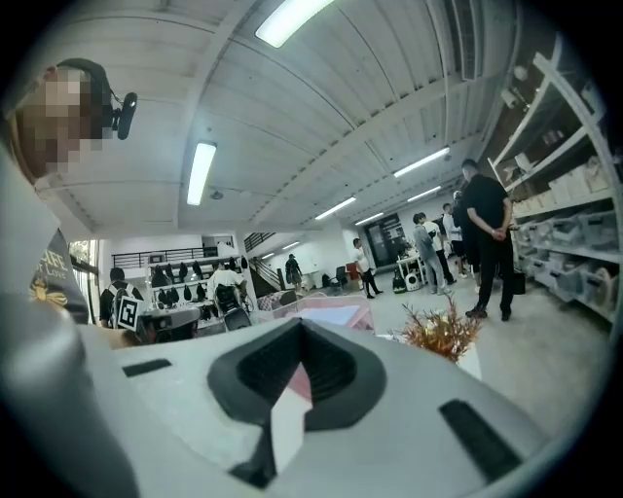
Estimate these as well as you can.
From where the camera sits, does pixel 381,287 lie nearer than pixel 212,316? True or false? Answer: False.
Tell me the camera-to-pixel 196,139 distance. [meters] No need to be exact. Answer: 1.2
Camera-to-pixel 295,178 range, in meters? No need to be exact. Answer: 2.7
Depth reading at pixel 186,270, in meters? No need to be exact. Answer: 2.2
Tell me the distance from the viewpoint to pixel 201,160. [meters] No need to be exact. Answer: 1.2
